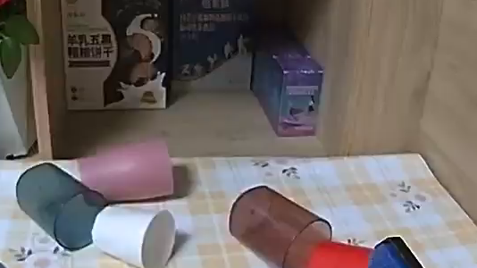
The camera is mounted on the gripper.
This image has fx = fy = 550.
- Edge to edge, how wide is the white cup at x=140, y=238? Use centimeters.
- 5.6 centimeters
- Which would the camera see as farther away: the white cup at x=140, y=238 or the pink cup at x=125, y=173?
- the pink cup
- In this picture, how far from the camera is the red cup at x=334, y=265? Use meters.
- 0.485 meters
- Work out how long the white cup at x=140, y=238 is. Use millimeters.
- 83 millimeters
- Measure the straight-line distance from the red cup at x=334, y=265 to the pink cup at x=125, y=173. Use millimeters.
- 260 millimeters
